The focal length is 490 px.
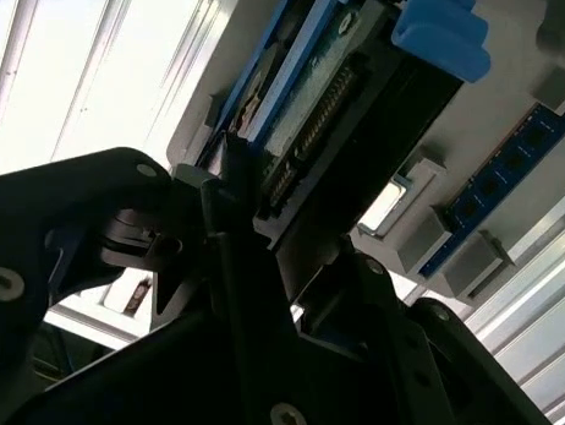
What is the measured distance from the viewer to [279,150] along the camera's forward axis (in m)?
0.13

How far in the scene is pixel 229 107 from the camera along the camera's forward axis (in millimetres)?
208

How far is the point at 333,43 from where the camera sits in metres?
0.12

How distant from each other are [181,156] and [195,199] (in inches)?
5.81

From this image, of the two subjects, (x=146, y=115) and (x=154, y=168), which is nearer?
(x=154, y=168)

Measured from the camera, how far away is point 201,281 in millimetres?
94

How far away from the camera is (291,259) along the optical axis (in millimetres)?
118

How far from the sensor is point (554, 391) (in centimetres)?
38.2

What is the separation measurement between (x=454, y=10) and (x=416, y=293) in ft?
0.85

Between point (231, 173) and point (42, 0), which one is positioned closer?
point (231, 173)

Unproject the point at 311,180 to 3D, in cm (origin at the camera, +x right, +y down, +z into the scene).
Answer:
(0.6, -0.7, 10.9)

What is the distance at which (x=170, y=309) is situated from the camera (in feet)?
0.34

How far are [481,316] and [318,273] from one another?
0.840 ft

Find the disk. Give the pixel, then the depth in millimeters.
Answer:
(338, 82), 104 millimeters

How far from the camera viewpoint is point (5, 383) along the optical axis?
62mm

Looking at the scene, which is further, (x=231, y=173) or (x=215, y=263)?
(x=231, y=173)

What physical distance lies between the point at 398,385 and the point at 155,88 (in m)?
0.21

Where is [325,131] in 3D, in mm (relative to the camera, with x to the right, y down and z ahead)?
(9, -17, 106)
